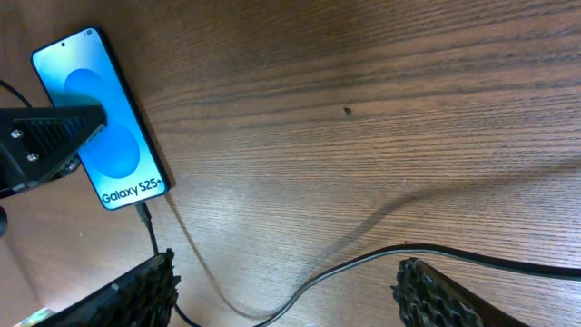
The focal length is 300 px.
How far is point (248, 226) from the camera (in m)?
0.248
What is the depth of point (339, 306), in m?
0.227
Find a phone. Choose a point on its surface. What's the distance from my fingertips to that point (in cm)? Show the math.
Where the fingertips would meet: pixel (287, 270), depth ≈ 9.5 cm
Phone: pixel (75, 64), depth ≈ 26.4 cm
Ahead = object depth - fingertip depth = 26.4 - 9.5 = 16.9 cm
Right of the fingertips ≈ -19.2 cm
Down from the fingertips ≈ -12.3 cm
Straight-line distance = √(ahead² + right² + down²) = √(16.9² + (-19.2)² + (-12.3)²) = 28.4 cm
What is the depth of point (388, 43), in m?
0.147
